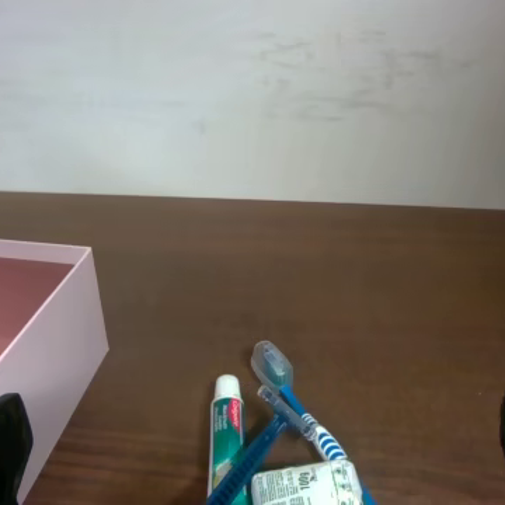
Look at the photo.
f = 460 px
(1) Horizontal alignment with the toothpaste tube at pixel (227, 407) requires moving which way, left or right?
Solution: Left.
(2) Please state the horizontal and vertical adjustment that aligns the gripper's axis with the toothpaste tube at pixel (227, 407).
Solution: 0.013 m left and 0.134 m down.
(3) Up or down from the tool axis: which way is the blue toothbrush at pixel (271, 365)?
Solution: Down.
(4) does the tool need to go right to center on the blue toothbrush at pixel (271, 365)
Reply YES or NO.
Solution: YES.
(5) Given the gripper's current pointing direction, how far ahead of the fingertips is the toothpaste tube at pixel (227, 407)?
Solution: 0.144 m.
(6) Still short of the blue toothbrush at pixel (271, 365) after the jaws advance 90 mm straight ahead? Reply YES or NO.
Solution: YES.
